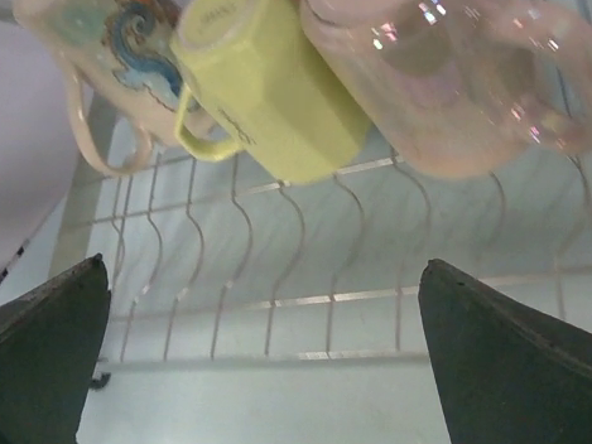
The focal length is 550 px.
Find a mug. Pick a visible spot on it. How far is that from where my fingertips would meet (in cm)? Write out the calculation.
Where the fingertips would meet: at (262, 272), depth ≈ 14.9 cm
Mug: at (261, 83), depth ≈ 27.0 cm
Ahead = object depth - fingertip depth = 27.0 - 14.9 = 12.1 cm
Right of the fingertips ≈ -0.2 cm
Down from the fingertips ≈ -8.0 cm
Distance = √(ahead² + right² + down²) = √(12.1² + (-0.2)² + (-8.0)²) = 14.5 cm
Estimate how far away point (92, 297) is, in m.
0.135
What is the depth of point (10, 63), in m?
0.542
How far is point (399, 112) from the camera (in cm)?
25.0
